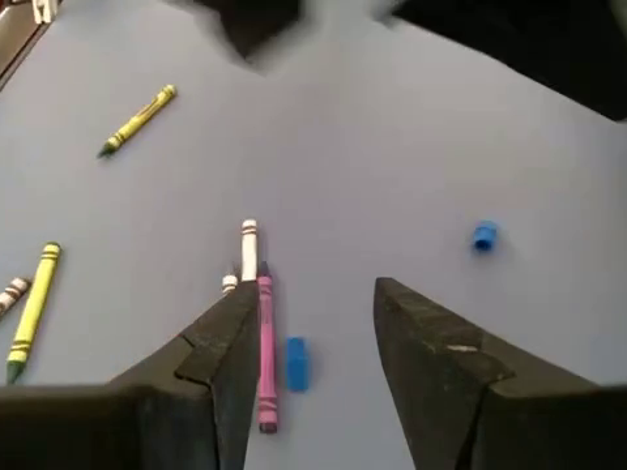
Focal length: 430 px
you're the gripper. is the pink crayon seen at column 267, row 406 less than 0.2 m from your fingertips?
yes
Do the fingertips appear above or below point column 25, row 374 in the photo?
above
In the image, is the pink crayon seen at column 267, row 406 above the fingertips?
no
